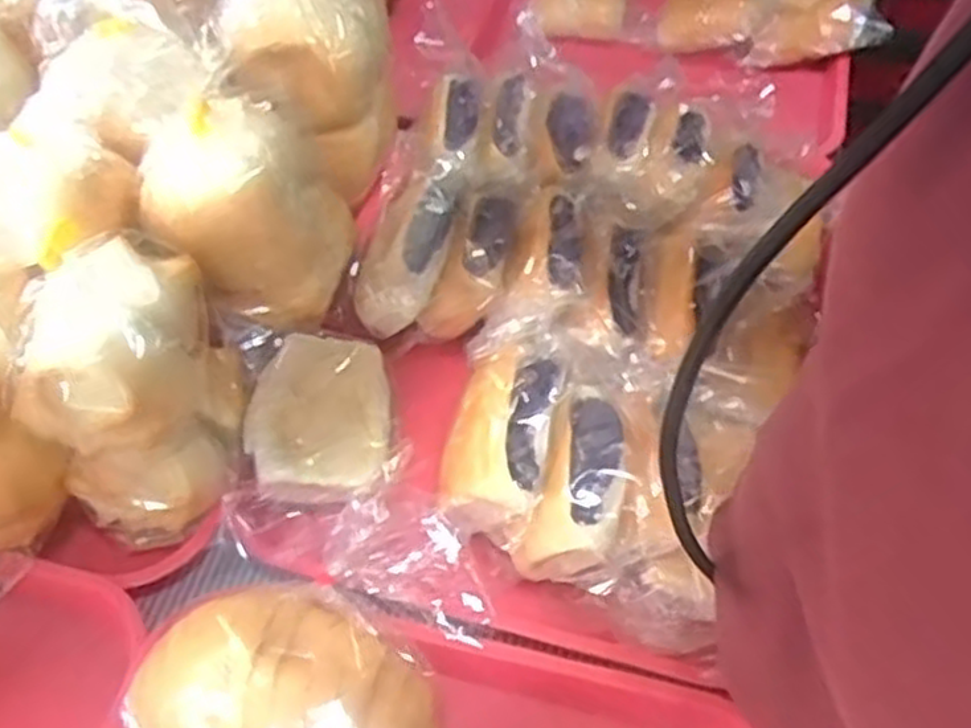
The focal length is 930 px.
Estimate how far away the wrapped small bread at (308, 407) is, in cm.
50.8
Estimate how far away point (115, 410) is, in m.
0.437
